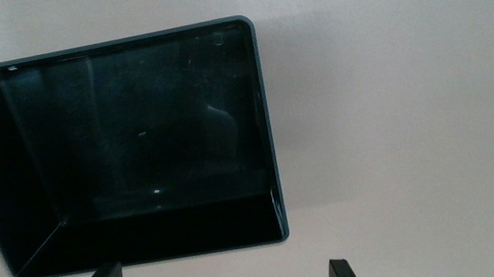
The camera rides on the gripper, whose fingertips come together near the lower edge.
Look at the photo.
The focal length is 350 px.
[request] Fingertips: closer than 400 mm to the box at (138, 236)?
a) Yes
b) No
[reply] a
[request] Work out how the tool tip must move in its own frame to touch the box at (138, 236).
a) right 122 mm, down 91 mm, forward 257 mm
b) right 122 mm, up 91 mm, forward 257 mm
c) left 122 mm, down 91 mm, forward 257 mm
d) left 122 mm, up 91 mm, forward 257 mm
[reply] c
